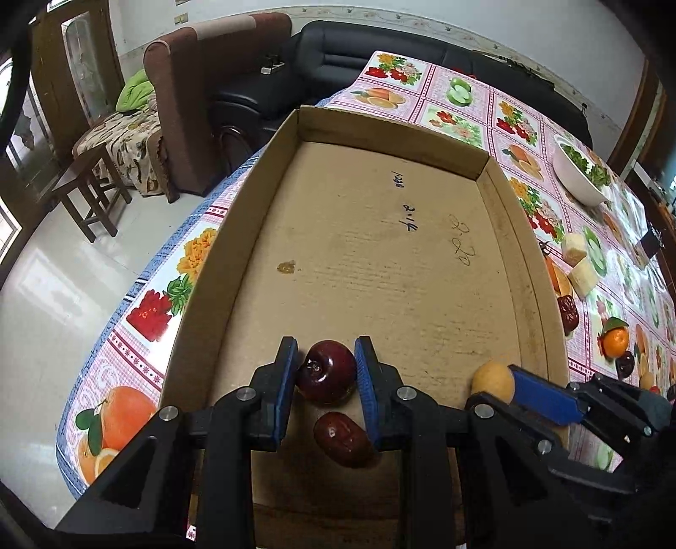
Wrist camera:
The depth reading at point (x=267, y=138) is 40.5 inches.
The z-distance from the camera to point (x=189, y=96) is 32.4 inches.
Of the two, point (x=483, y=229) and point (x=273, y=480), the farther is point (x=483, y=229).
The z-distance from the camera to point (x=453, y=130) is 11.6 inches.
